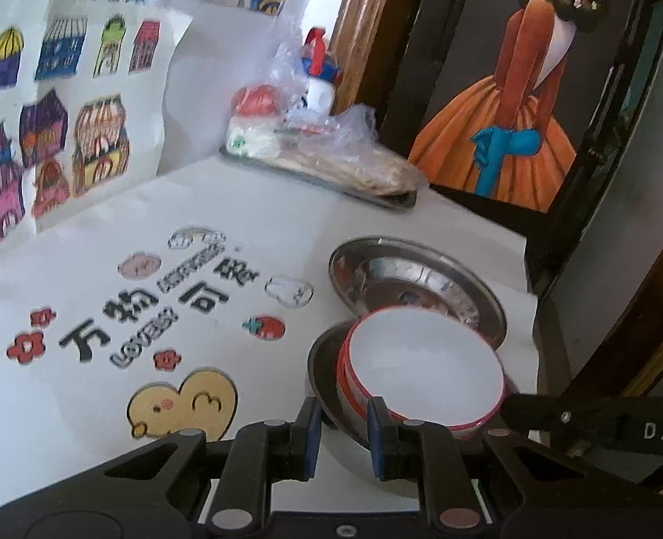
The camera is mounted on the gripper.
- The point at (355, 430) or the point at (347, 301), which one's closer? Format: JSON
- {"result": "point at (355, 430)"}
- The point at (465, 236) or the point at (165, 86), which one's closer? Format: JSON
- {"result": "point at (165, 86)"}
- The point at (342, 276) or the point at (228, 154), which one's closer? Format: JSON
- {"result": "point at (342, 276)"}
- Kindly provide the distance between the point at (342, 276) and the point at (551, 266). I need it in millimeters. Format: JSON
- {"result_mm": 1606}
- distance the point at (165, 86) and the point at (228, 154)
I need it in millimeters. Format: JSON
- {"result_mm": 159}
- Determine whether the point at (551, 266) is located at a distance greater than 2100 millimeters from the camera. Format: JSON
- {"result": false}
